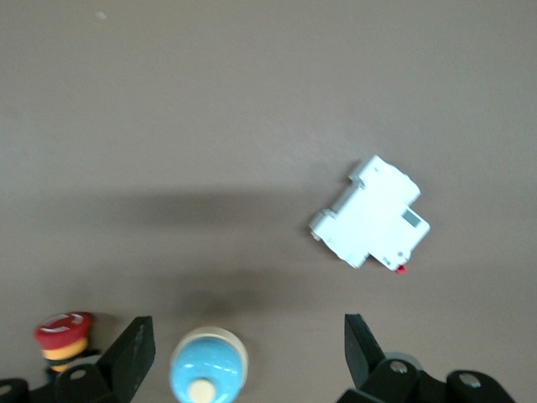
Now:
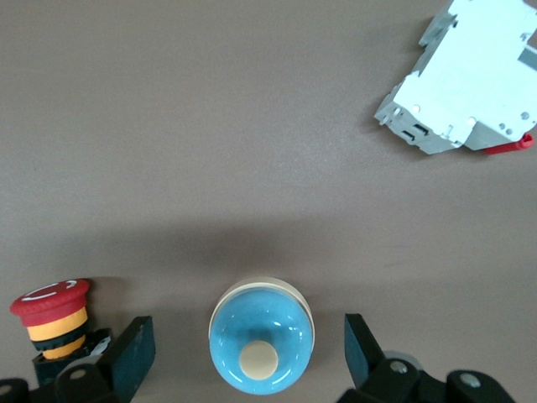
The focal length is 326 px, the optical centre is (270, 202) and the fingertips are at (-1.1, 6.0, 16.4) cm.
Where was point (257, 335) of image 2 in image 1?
[203, 373]
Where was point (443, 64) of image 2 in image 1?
[351, 212]
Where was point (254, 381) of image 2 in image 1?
out of view
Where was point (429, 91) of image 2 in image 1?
[340, 230]
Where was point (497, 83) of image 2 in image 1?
[385, 230]
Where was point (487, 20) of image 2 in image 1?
[384, 188]
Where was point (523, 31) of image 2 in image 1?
[407, 199]
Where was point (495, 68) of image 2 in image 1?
[385, 220]
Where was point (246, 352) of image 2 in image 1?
[193, 384]
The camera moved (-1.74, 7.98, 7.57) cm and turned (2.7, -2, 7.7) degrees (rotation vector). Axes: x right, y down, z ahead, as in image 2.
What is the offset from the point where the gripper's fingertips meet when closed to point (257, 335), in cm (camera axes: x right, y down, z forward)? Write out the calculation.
Same point in image 1: (203, 373)
Lens distortion: small
With the camera's turn undone = (203, 373) rotated by (-2.7, 2, -7.7) degrees = (238, 399)
Disparity in y = 399 - 335 = 64 px
Pixels from centre = 399 - 202 = 197 px
Depth = (focal length · move down - pixels from centre · move ahead) / disparity = (326 · 7.98 - 197 · 7.57) / 64 = (2601.48 - 1491.29) / 64 = 1110.19 / 64 = 17.3 cm
Right of the camera = (x - centre x) · depth / focal length = (257 - 270) · 17.3 / 326 = -0.7 cm
Down from the camera = (y - centre y) · depth / focal length = (335 - 202) · 17.3 / 326 = 7.1 cm
From the fingertips = (right, down, depth) - fingertips = (-0.7, 7.1, 17.3) - (-1.1, 6.0, 16.4) = (0.4, 1.1, 0.9) cm
Between the fingers? maybe
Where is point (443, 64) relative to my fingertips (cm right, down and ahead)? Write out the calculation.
Same point in image 1: (351, 212)
Lens distortion: small
With the camera's turn undone = (351, 212) rotated by (-2.7, 2, -7.7) degrees = (365, 216)
Disparity in y = 216 - 64 = 152 px
Pixels from centre = 216 - 202 = 14 px
Depth = (focal length · move down - pixels from centre · move ahead) / disparity = (326 · 7.98 - 14 · 7.57) / 152 = (2601.48 - 105.98) / 152 = 2495.5 / 152 = 16.4 cm
Right of the camera ≈ 8.8 cm
Down from the camera ≈ -7.1 cm
From the fingertips = (right, down, depth) - fingertips = (8.8, -7.1, 16.4) - (-1.1, 6.0, 16.4) = (9.9, -13.1, 0.0) cm
Between the fingers? no
